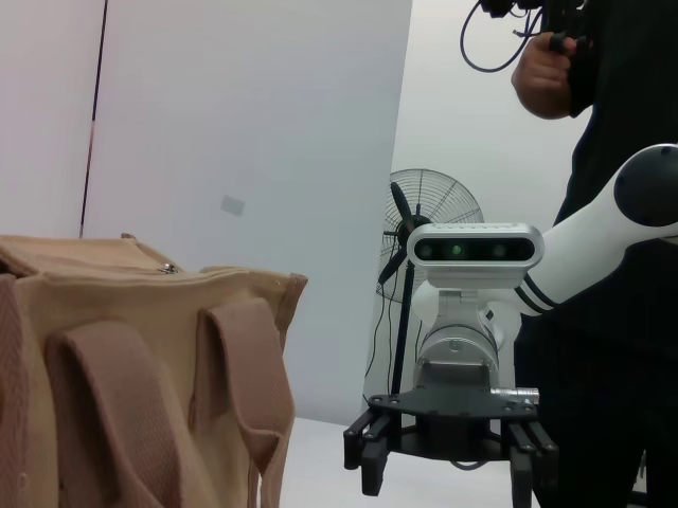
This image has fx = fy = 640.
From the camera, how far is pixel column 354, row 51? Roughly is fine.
33 inches
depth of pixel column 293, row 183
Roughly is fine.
33 inches
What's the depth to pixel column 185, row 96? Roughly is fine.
34 inches
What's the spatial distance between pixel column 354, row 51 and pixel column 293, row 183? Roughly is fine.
7 inches
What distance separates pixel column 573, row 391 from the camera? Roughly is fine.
37 inches
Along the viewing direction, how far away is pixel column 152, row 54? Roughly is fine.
34 inches
